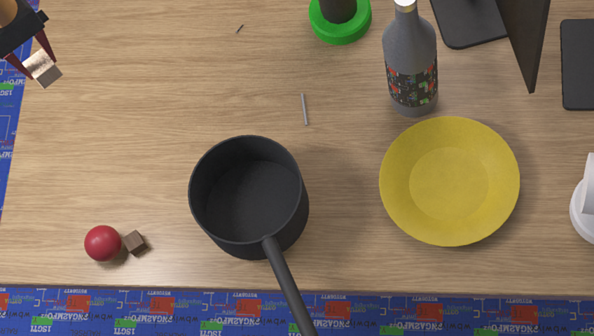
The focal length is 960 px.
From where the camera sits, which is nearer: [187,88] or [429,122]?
[429,122]

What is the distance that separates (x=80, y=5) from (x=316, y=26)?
0.43 metres

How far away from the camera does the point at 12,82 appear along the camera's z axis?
97.54 inches

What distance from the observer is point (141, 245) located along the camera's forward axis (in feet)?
4.81

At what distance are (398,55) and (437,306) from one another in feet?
3.02

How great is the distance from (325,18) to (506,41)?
0.955 ft

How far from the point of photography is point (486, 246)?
4.612ft

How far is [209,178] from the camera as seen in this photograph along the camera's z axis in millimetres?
1476

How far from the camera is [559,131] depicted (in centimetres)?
145.3

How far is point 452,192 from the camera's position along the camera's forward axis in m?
1.44

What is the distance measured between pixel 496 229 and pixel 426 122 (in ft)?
0.66

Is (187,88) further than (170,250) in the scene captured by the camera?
Yes

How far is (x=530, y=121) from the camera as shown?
4.809 feet

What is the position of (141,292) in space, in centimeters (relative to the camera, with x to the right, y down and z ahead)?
(-35.9, 28.9, 221.5)

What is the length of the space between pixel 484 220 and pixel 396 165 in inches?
6.19

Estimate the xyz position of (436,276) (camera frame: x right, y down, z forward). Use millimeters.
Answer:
(204, 158, 1401)

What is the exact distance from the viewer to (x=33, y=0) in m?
2.56

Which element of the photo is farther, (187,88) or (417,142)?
(187,88)

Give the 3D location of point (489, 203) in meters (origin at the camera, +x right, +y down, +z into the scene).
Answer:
(0.286, 0.052, 1.421)

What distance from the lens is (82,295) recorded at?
88.03 inches

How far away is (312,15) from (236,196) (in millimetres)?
321
